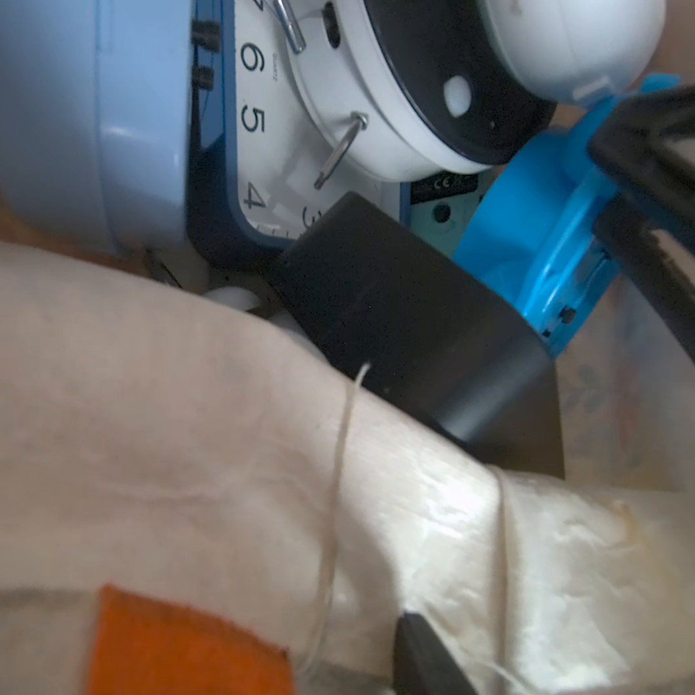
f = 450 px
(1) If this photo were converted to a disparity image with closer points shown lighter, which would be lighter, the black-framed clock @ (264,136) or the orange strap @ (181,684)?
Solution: the orange strap
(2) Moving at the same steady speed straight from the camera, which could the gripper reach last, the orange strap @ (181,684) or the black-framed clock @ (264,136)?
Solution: the black-framed clock
